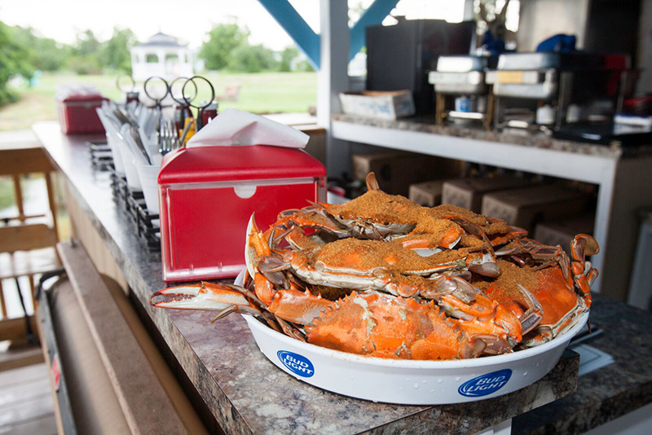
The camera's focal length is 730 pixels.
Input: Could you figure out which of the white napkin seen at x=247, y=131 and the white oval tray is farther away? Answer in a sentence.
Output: When the white napkin seen at x=247, y=131 and the white oval tray are compared by camera distance, the farther is the white napkin.
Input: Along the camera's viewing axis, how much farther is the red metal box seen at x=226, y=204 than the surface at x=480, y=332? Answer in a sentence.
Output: The difference in camera distance, the red metal box seen at x=226, y=204 minus the surface at x=480, y=332, is 0.256 m.
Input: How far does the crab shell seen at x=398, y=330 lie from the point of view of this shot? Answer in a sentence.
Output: The camera depth at the crab shell seen at x=398, y=330 is 0.614 m.
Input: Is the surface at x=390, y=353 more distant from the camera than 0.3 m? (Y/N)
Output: Y.
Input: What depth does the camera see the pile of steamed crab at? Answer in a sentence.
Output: From the viewpoint of this photo, the pile of steamed crab is 0.635 m away.
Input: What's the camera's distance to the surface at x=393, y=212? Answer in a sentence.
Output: The distance from the camera to the surface at x=393, y=212 comes out to 0.755 m.
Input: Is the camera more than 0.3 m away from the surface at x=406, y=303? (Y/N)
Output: Y.
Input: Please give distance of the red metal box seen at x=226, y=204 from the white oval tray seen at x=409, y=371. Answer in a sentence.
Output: The estimated distance from the white oval tray seen at x=409, y=371 to the red metal box seen at x=226, y=204 is 0.351 m.
